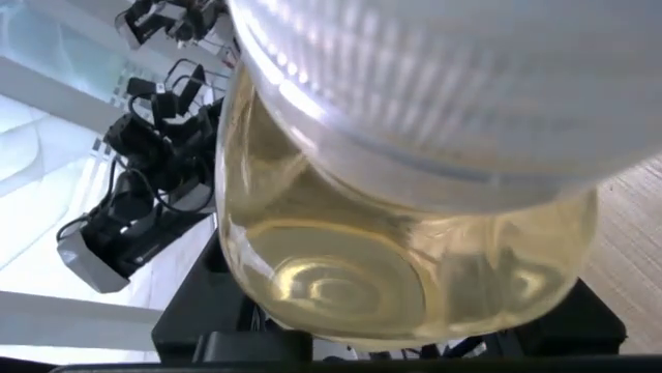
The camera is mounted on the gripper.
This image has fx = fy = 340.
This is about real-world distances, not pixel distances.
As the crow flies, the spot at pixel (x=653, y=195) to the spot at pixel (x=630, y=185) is 0.015 m.
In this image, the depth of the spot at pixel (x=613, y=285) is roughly 0.265 m.
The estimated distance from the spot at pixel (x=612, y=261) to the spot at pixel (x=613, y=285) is 0.019 m.
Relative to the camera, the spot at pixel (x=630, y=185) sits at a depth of 0.280 m.
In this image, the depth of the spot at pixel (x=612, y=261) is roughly 0.270 m.
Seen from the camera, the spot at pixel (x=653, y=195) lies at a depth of 0.270 m.
